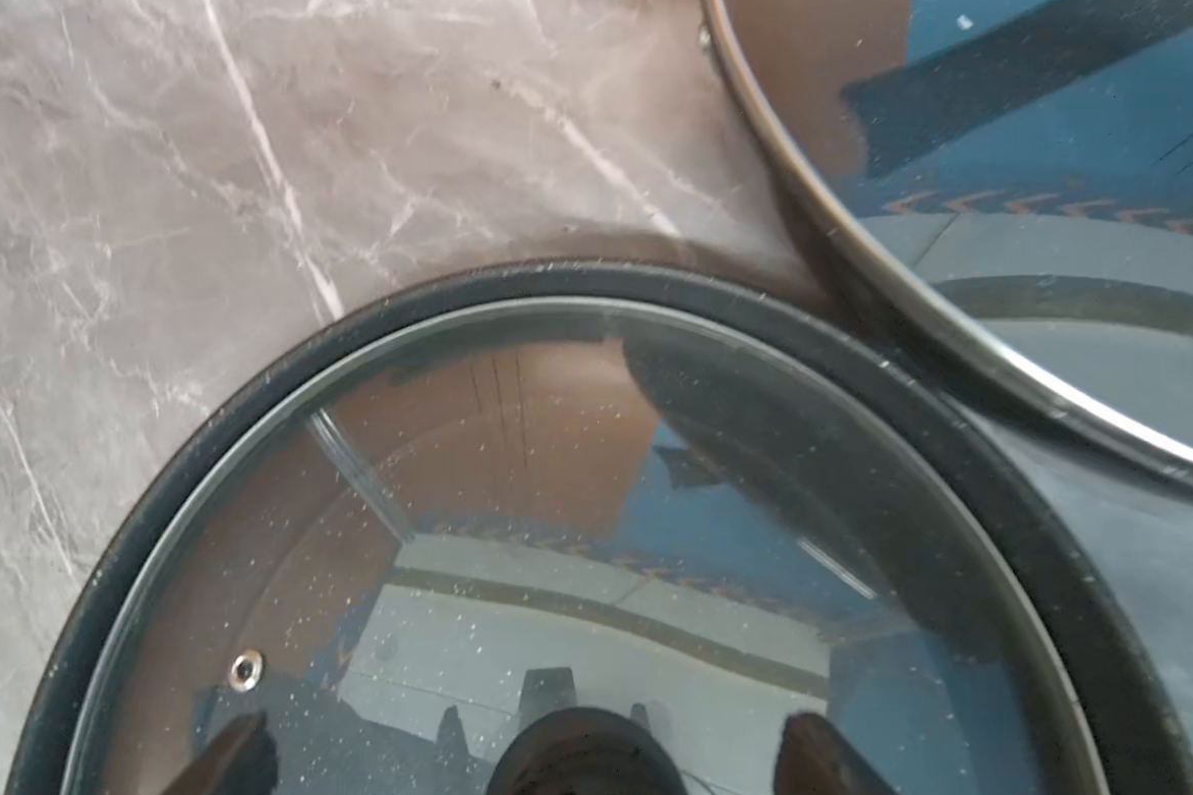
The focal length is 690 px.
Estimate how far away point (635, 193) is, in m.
0.274
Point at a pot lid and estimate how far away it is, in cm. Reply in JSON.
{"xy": [558, 502], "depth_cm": 22.1}
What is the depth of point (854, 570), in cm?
20.4
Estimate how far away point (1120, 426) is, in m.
0.140
